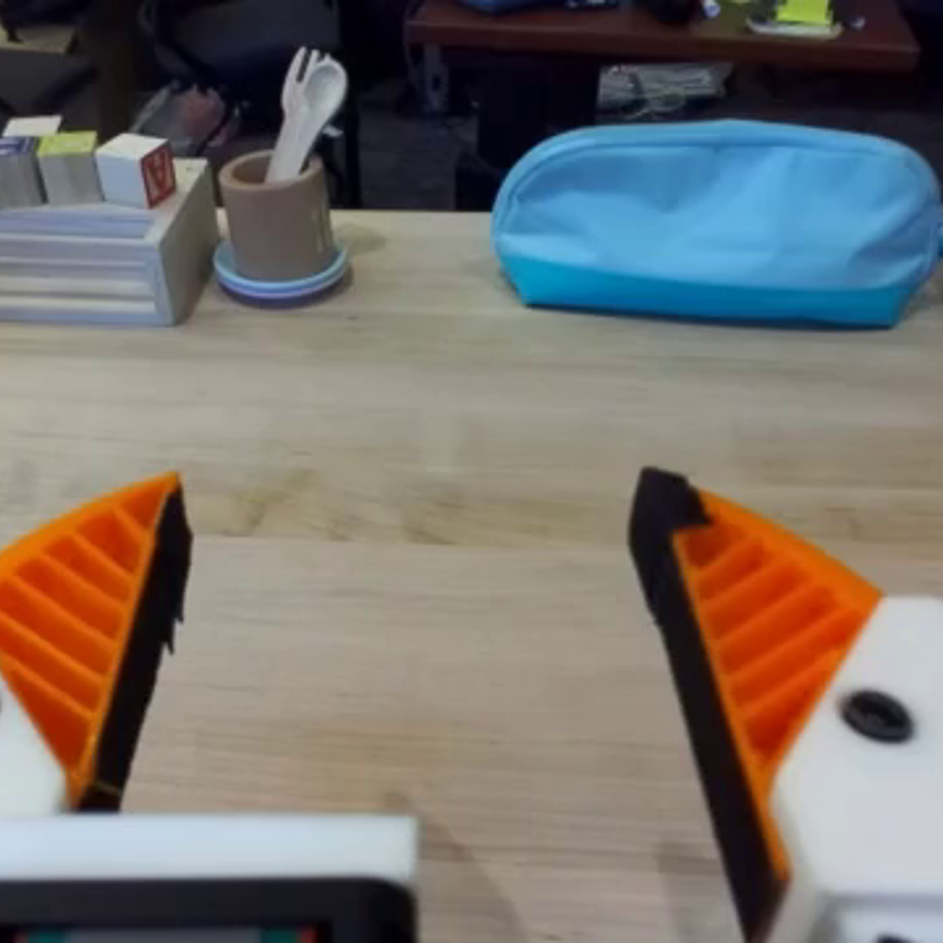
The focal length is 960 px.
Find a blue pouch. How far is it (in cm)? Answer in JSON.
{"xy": [732, 221], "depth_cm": 50.4}
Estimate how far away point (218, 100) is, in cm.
288.7
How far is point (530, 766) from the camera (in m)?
0.32
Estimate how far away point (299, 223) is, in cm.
52.8
